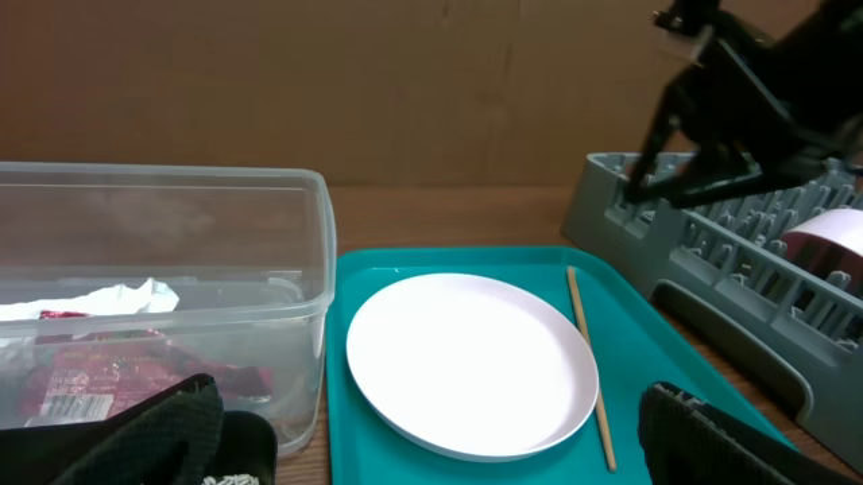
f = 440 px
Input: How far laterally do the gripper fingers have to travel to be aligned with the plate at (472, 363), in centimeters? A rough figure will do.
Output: 3 cm right or so.
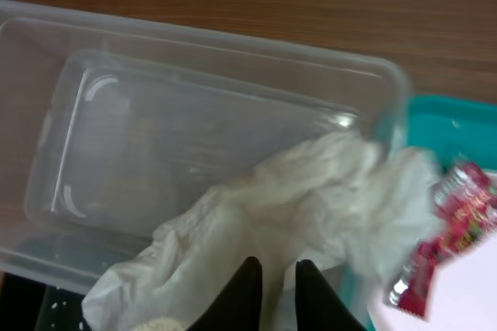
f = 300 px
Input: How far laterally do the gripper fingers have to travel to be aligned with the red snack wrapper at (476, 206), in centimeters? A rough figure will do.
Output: 16 cm right or so.
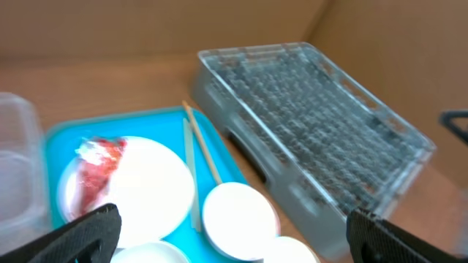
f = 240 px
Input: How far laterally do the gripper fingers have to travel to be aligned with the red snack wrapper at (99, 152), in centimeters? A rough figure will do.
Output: 22 cm left or so.
